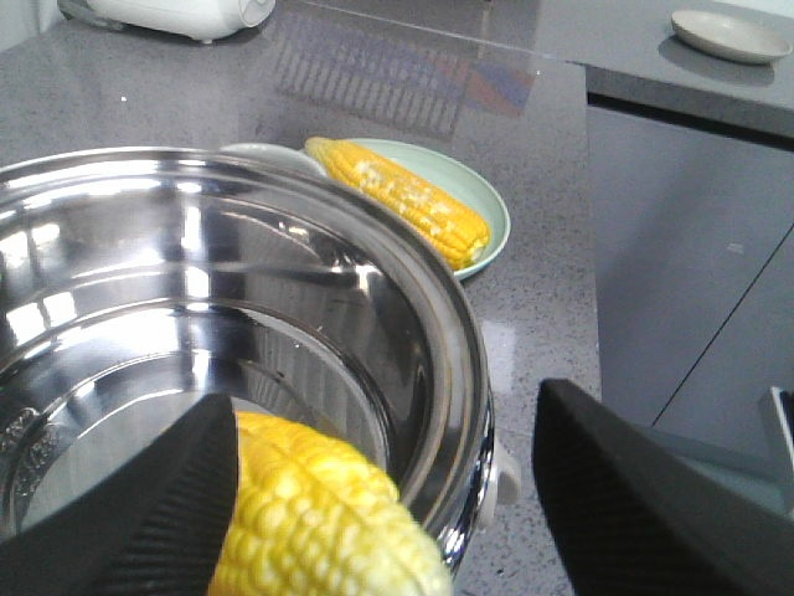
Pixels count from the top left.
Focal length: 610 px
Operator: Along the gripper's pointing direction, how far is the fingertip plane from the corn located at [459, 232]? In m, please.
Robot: Roughly 0.321 m ahead of the tips.
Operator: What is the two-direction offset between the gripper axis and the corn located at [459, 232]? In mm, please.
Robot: Aligning the claw with the corn located at [459, 232] in gripper coordinates takes 61 mm to the right and 66 mm down.
